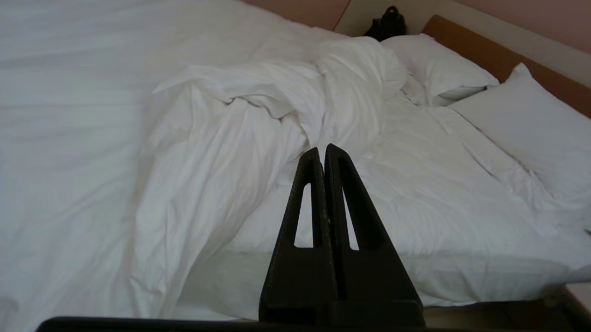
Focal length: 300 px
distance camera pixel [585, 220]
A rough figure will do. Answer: 108 cm
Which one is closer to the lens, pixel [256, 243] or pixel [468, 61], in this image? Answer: pixel [256, 243]
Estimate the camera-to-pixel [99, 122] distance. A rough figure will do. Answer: 49 cm
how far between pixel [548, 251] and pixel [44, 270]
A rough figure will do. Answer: 127 cm
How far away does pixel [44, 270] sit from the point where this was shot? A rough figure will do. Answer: 36 cm
